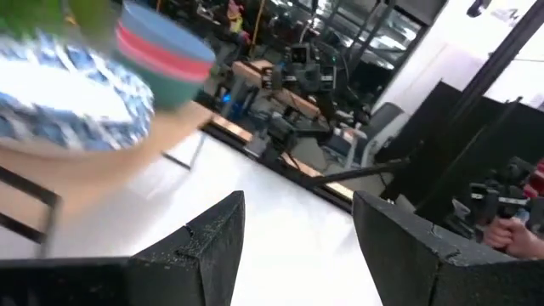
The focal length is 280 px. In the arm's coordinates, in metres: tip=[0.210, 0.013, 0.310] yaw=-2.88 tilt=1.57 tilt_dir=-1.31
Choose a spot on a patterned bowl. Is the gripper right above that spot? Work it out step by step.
Patterned bowl: pixel (76, 101)
Where the gripper would land: below the image
Offset right in the image ≈ -0.173 m
Offset up in the image ≈ 0.148 m
Image right, in the arm's axes = (cos(yaw), sin(yaw)) = (cos(-2.88), sin(-2.88)) = (-0.966, -0.259)
Image up, in the arm's axes = (-sin(yaw), cos(yaw)) = (0.259, -0.966)
Move = offset right · image right + offset up · image up = -0.173 · (-0.966, -0.259) + 0.148 · (0.259, -0.966) = (0.205, -0.098) m
Goal = tip + move = (0.210, 0.013) + (0.205, -0.098) = (0.415, -0.085) m
Distance to move = √(0.205² + (-0.098)²) = 0.227 m
Lined up (within 0.02 m)? 0.227 ≥ 0.02, so no
